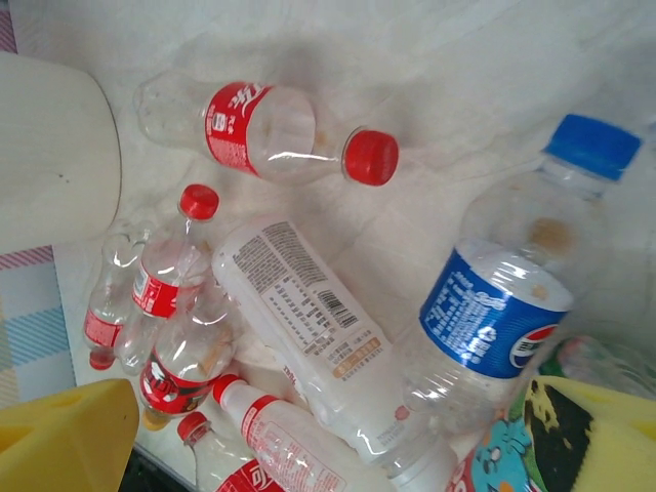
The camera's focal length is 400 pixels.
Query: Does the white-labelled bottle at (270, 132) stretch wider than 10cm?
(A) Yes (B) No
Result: B
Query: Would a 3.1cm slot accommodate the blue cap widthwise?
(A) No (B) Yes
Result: B
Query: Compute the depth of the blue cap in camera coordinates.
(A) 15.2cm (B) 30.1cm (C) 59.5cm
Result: A
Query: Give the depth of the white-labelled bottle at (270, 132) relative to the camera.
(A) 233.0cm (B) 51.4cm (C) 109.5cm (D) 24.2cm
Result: D
